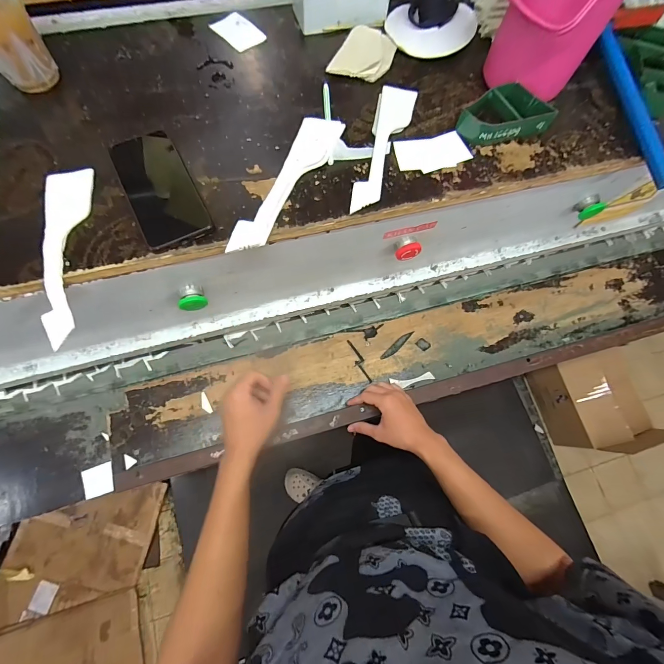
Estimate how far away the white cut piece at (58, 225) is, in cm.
37.5
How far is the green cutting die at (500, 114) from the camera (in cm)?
44.4
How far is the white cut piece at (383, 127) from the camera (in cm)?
43.1
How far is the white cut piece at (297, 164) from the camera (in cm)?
40.2
